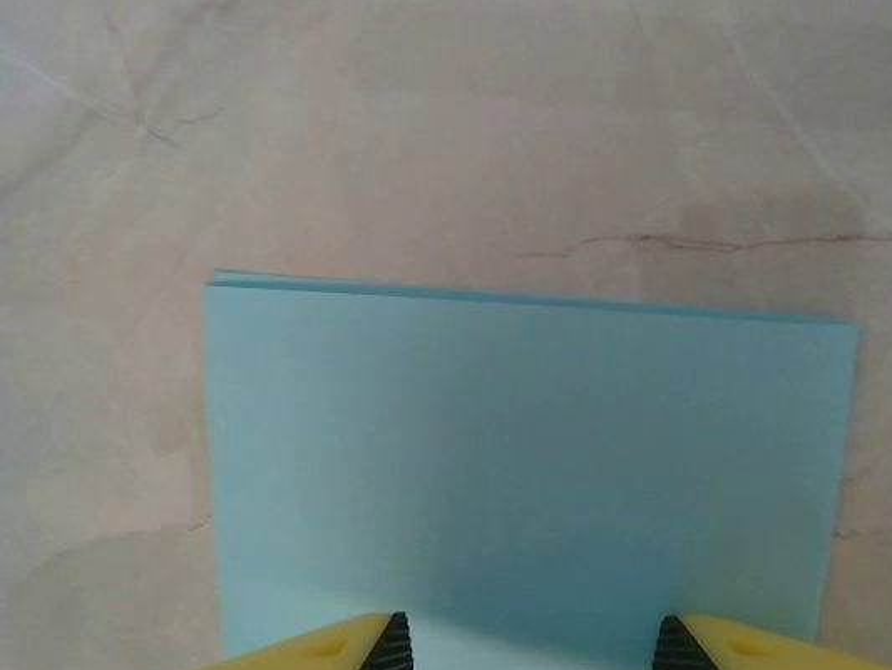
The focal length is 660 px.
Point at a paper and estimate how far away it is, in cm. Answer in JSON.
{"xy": [538, 474], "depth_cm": 9.3}
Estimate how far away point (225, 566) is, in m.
0.11
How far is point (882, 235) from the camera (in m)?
0.08
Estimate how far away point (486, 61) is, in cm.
8.6
